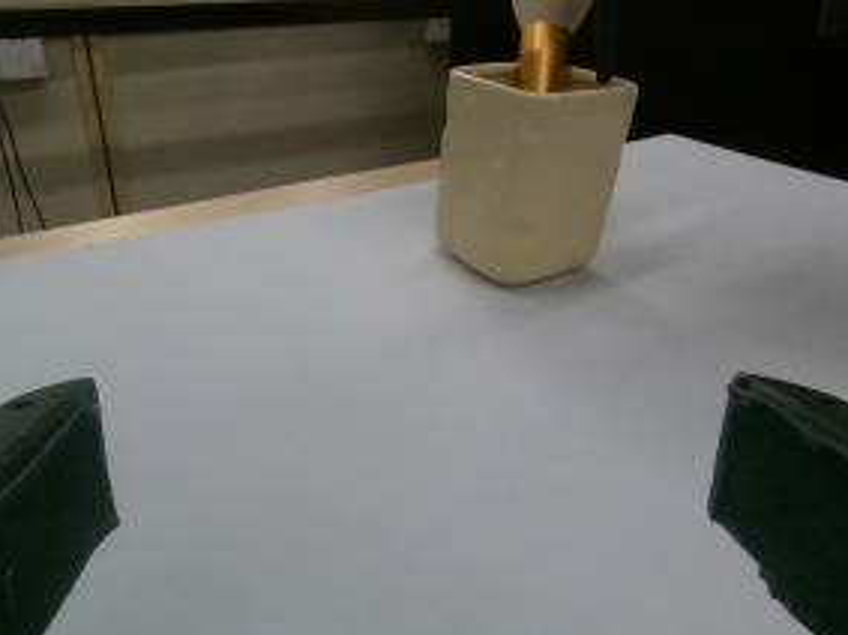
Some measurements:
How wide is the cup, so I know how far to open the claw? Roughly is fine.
approx. 10cm
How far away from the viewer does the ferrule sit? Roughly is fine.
approx. 37cm
